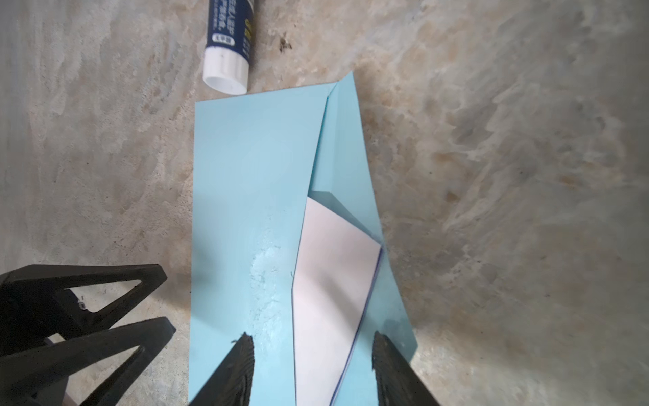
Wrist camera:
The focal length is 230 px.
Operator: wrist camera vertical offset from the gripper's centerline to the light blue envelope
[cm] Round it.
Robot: up by 6 centimetres
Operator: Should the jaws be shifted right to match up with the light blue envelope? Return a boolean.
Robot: false
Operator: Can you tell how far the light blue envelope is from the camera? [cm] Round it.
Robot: 14 centimetres
